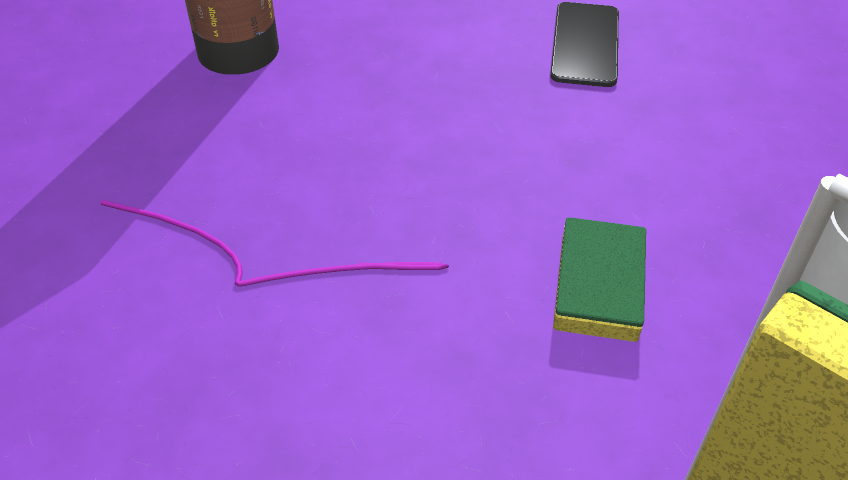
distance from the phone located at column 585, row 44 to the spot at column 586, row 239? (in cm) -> 30.6 centimetres
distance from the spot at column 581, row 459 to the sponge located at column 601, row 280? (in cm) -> 15.0 centimetres
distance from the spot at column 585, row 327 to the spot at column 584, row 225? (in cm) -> 9.8 centimetres
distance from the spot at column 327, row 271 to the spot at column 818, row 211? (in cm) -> 52.5 centimetres
